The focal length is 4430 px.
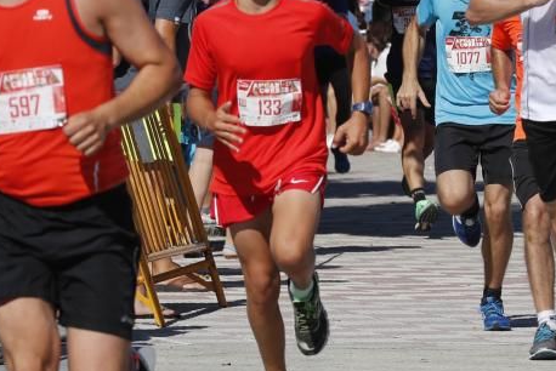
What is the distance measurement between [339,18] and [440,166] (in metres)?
5.60

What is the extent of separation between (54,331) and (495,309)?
982 centimetres

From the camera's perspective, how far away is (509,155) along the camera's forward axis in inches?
825

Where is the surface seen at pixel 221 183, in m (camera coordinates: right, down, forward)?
(-0.19, -0.01, 15.23)

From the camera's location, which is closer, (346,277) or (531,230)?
(531,230)

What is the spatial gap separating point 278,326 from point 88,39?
3.88m

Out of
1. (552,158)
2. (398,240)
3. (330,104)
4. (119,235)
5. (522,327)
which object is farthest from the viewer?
(330,104)

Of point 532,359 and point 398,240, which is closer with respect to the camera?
point 532,359

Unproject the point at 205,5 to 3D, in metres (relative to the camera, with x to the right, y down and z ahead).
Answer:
(-0.49, -1.22, 30.07)

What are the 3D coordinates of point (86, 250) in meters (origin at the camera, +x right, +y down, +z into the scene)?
(-0.49, 0.17, 11.25)

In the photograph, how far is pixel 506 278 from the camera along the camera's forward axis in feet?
83.4

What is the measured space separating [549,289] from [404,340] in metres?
1.39

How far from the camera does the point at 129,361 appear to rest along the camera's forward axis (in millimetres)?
11400

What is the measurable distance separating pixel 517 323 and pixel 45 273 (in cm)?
1041

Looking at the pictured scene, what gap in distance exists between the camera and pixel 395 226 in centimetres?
3239

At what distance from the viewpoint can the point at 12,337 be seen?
11122 mm

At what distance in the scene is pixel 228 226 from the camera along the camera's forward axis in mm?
15231

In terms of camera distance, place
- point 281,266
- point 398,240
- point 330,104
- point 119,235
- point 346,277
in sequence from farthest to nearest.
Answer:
point 330,104 > point 398,240 > point 346,277 > point 281,266 > point 119,235

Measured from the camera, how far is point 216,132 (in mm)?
14622

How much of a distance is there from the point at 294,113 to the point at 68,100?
158 inches

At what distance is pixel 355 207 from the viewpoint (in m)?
35.7

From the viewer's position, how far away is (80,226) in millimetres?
11273

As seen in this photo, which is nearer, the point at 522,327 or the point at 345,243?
the point at 522,327
